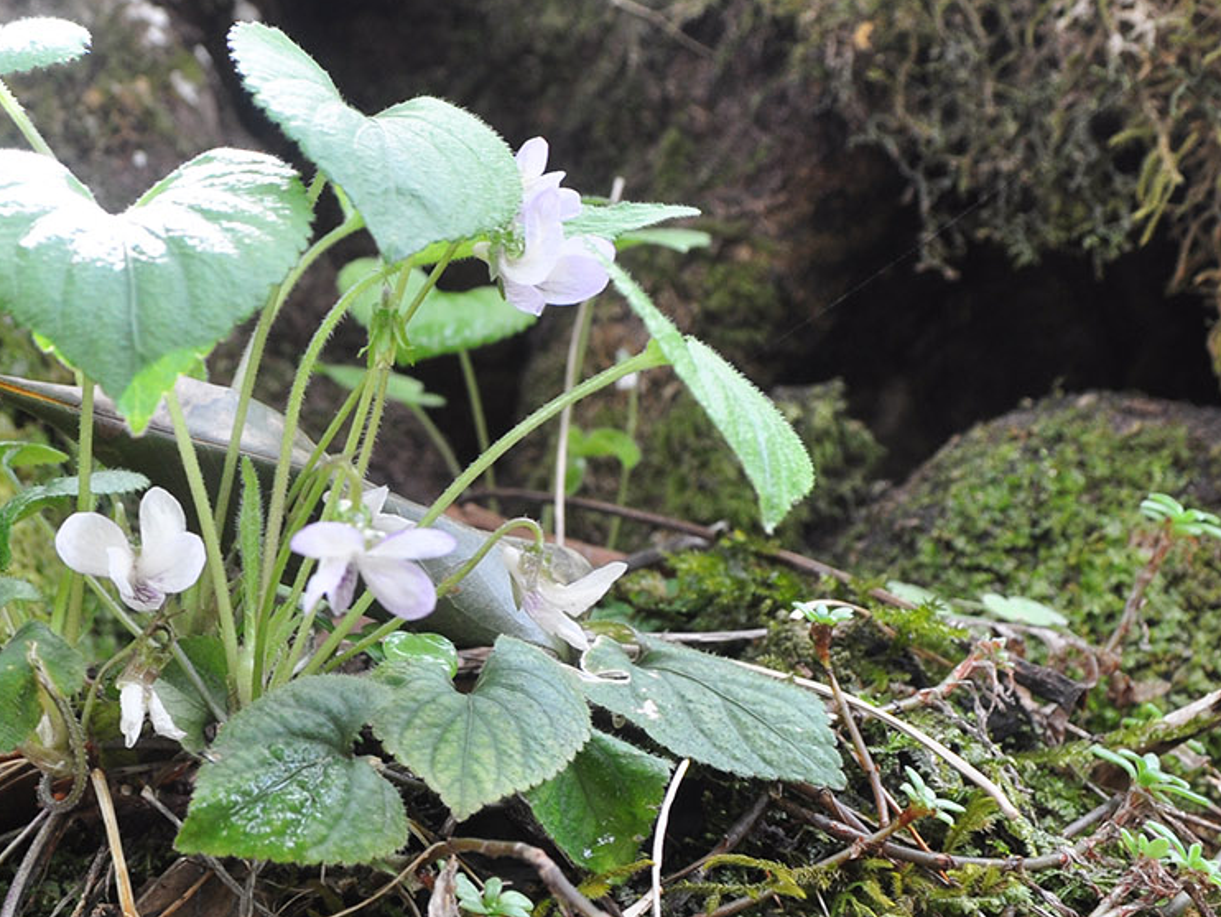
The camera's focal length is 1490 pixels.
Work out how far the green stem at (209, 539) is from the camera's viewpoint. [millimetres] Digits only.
175
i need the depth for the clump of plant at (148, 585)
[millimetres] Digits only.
172
